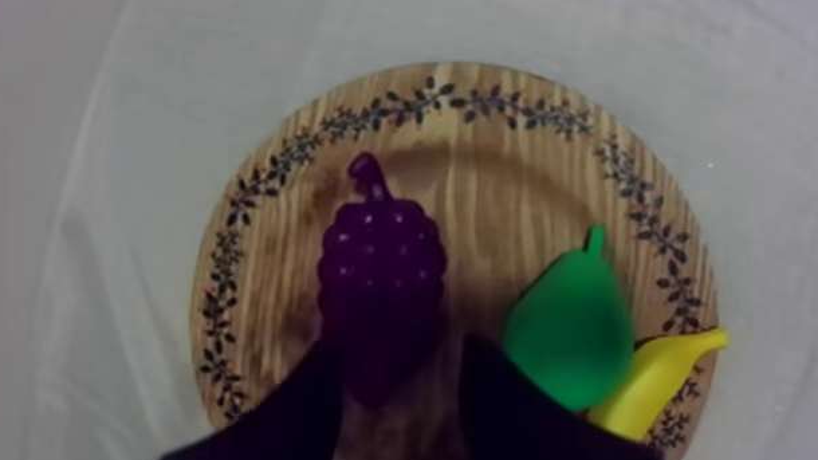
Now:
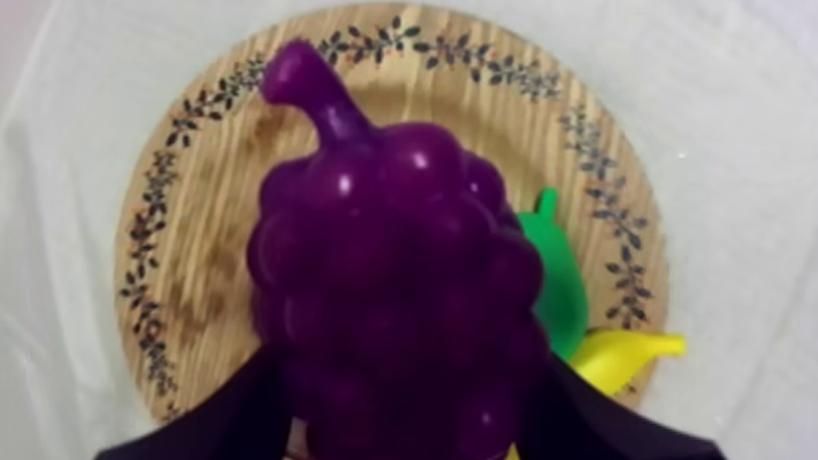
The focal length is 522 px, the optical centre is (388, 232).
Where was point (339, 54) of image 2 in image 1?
[382, 119]
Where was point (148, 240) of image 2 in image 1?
[221, 317]
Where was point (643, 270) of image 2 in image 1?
[690, 280]
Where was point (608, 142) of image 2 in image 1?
[642, 167]
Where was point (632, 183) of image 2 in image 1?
[669, 201]
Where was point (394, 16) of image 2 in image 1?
[428, 77]
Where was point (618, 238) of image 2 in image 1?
[664, 254]
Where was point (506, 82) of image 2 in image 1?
[541, 125]
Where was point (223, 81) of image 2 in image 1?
[273, 158]
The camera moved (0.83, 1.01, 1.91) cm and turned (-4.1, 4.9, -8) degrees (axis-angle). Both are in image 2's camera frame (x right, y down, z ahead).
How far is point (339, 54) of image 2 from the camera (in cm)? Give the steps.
Same point in image 1: (382, 119)
Lens distortion: too large to triangulate
Estimated depth ≈ 28.2 cm
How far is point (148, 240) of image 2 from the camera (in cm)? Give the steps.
Same point in image 1: (221, 317)
Lens distortion: too large to triangulate
Estimated depth ≈ 30.4 cm
